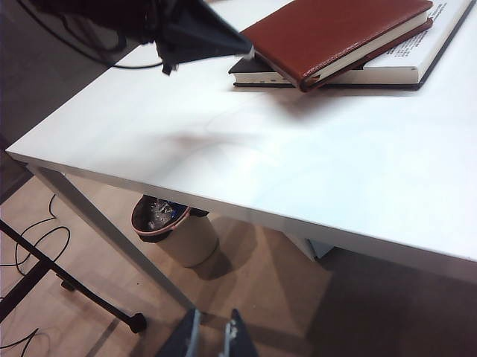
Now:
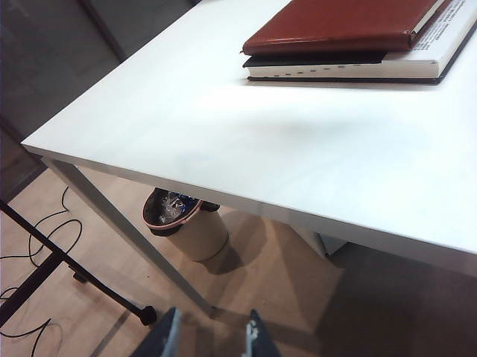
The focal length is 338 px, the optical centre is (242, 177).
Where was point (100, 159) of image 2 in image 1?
[87, 166]
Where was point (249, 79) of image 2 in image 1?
[235, 85]
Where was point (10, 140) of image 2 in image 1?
out of view
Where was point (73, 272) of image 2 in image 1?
[61, 280]
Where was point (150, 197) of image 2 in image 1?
[138, 203]
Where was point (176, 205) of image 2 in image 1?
[165, 211]
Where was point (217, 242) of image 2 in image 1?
[207, 247]
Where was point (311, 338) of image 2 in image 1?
[301, 341]
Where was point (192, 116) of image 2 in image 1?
[180, 122]
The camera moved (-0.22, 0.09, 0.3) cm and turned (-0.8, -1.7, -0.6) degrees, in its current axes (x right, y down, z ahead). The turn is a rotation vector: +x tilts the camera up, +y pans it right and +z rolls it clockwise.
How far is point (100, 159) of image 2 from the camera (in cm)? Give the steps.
Same point in image 1: (87, 166)
Lens distortion: small
Corrected for the turn = (87, 166) rotated by (0.8, 1.7, 0.6) degrees = (99, 160)
Shift in x = 99 − 100 = -1 px, too small to triangulate
Depth by eye ≈ 47.4 cm
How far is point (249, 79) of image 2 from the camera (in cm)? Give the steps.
Same point in image 1: (235, 85)
Lens distortion: small
Corrected for the turn = (235, 85) rotated by (0.8, 1.7, 0.6) degrees = (246, 80)
Shift in x = 246 − 249 = -3 px, too small to triangulate
Depth by eye ≈ 46.7 cm
